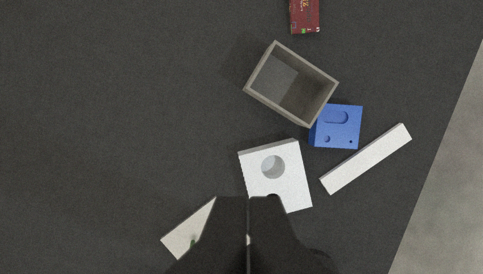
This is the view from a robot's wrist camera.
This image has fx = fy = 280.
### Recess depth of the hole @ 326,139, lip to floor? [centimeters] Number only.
0.4

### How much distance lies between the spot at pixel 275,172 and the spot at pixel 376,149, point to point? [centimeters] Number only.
16.6

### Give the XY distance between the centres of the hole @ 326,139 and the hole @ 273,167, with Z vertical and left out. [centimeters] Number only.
9.1

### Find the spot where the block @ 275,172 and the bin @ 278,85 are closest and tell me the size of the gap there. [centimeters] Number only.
2.2

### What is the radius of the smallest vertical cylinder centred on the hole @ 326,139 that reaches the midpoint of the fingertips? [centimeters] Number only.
15.1

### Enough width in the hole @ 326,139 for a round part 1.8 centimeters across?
Nope.

